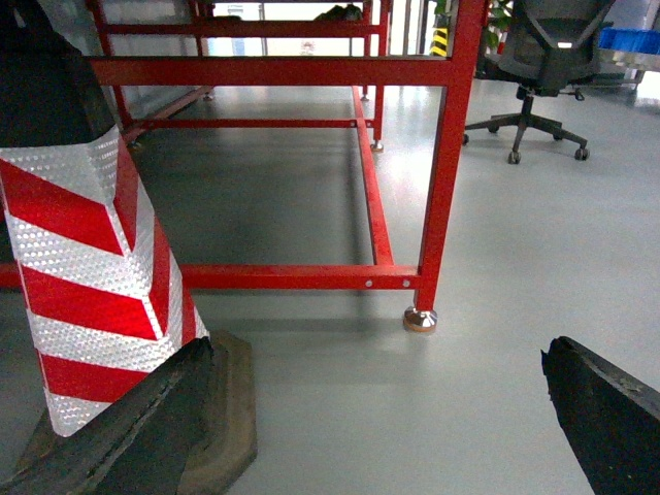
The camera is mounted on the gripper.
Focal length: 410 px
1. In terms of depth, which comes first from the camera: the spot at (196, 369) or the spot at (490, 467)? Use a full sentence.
Weighing the spot at (196, 369) against the spot at (490, 467) for camera distance, the nearer is the spot at (196, 369).
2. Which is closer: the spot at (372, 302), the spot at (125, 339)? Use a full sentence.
From the camera's viewpoint, the closer of the spot at (372, 302) and the spot at (125, 339) is the spot at (125, 339).
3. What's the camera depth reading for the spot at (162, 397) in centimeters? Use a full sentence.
The spot at (162, 397) lies at roughly 7.5 centimetres from the camera.
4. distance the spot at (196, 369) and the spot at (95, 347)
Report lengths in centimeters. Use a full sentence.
The vector from the spot at (196, 369) to the spot at (95, 347) has a length of 54.6 centimetres.
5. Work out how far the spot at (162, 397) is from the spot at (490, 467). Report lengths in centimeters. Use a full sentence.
The distance of the spot at (162, 397) from the spot at (490, 467) is about 72.5 centimetres.
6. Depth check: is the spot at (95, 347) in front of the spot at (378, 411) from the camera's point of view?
yes
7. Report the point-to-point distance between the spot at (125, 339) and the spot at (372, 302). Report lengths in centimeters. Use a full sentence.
The Euclidean distance from the spot at (125, 339) to the spot at (372, 302) measures 59.9 centimetres.
